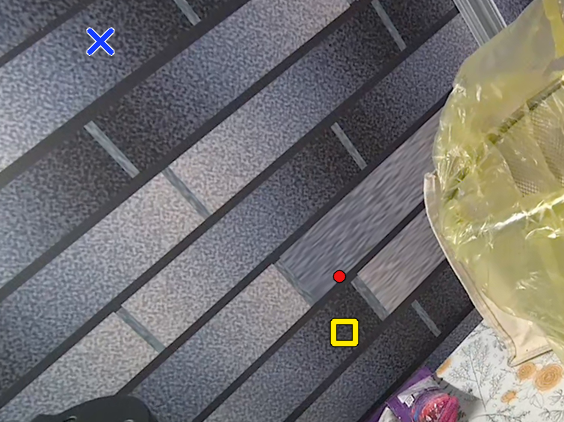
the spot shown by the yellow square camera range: 0.738 m
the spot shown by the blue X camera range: 0.687 m
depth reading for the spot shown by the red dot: 0.735 m
